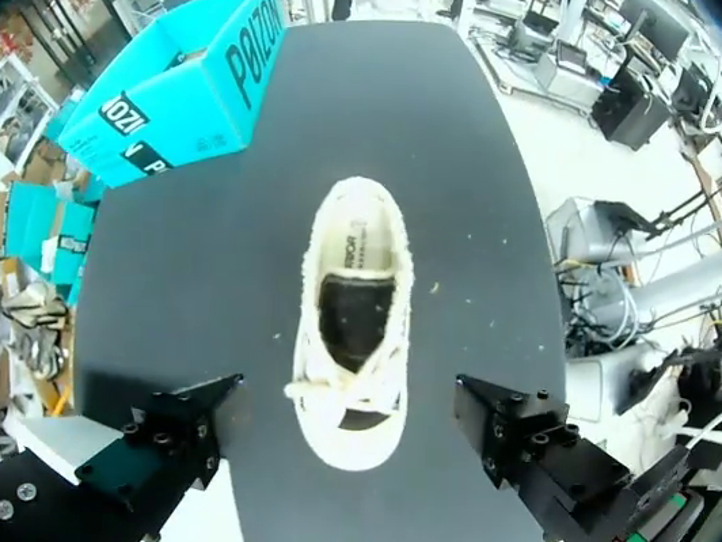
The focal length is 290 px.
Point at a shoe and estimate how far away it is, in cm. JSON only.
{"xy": [348, 389], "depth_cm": 18.3}
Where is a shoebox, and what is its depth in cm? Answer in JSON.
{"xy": [175, 102], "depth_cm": 23.3}
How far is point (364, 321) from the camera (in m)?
0.20
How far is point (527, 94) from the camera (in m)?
1.30
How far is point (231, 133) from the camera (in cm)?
30.7
